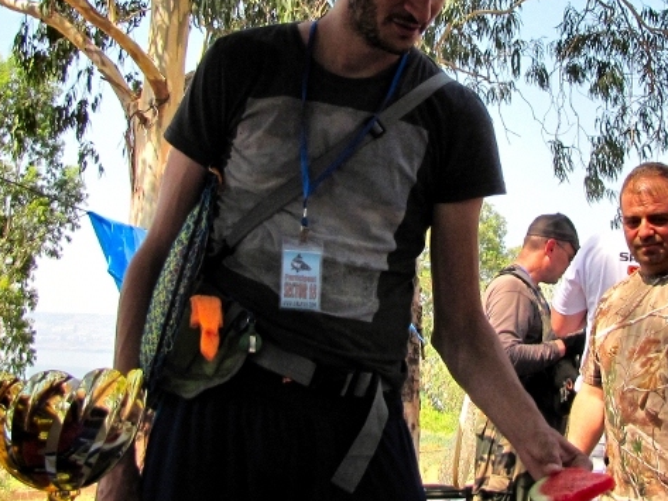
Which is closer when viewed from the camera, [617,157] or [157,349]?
[157,349]

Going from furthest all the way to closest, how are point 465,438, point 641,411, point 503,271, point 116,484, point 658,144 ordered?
1. point 658,144
2. point 465,438
3. point 503,271
4. point 641,411
5. point 116,484

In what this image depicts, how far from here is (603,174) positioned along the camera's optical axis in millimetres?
11148

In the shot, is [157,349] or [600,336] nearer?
[157,349]

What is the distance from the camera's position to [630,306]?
3421 mm

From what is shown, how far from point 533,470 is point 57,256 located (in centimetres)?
1925

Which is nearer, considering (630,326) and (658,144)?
(630,326)

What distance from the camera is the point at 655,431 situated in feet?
10.8

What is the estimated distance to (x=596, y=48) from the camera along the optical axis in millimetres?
11073

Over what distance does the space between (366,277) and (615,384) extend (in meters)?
1.61

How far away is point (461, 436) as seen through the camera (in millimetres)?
9812

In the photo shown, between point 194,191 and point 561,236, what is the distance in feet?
11.0

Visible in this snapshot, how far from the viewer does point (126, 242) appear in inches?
210

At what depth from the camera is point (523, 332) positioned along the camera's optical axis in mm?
5073

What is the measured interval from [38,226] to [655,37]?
38.4 ft

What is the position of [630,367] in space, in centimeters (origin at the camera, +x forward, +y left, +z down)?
(335, -72, 28)

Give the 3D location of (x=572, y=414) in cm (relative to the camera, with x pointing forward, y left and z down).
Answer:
(369, -63, 43)

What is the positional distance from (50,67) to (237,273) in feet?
33.1

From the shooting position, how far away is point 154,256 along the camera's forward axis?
2.06 metres

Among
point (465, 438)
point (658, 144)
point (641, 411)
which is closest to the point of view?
point (641, 411)

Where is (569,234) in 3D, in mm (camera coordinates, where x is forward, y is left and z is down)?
(5294, -902, -58)

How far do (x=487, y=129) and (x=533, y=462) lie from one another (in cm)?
53

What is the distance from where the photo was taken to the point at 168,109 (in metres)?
10.5
